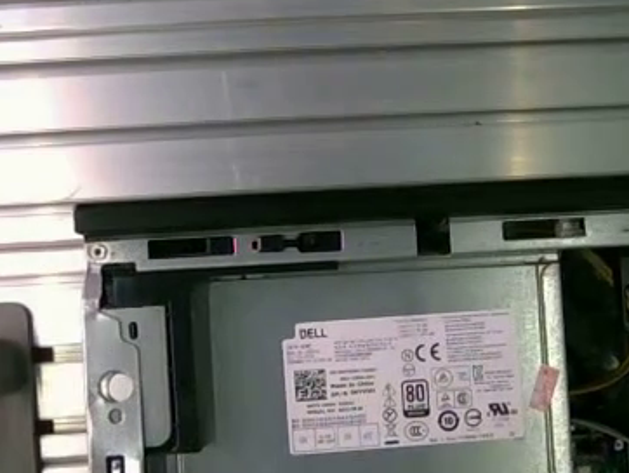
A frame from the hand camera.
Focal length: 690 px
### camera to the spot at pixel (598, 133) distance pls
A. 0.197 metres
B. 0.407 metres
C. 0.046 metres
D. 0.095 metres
B

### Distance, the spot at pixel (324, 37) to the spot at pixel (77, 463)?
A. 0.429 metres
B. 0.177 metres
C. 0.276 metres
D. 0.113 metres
C

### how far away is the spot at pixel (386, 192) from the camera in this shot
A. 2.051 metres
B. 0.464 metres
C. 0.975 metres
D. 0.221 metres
D

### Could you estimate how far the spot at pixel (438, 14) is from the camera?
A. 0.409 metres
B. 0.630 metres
A

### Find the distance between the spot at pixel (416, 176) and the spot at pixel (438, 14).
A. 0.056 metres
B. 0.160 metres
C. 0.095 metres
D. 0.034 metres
C

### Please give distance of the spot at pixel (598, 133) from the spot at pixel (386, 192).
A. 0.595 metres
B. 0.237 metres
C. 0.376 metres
B

